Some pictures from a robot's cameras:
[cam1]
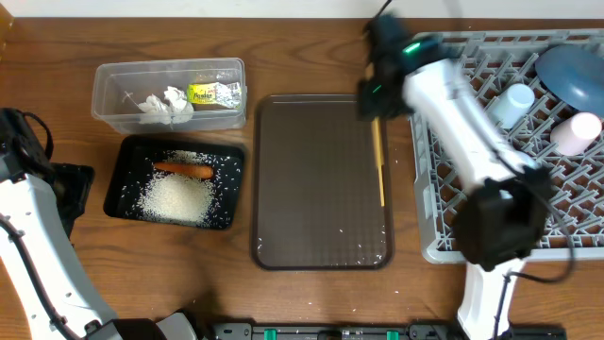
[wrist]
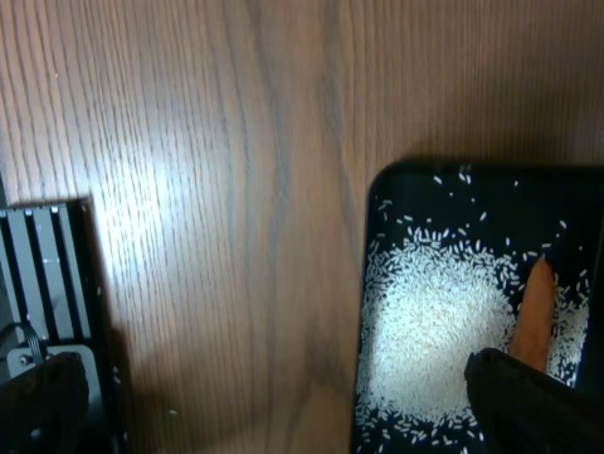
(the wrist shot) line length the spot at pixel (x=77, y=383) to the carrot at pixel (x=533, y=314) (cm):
30.2
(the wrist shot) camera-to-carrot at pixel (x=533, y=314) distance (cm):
30.1
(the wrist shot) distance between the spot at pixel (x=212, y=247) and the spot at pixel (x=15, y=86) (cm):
18.6
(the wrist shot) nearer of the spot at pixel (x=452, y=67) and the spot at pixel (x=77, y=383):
spot at pixel (x=77, y=383)
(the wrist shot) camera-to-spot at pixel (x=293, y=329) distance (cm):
32.1
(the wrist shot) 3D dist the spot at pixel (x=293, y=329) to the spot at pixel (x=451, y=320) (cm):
11.9
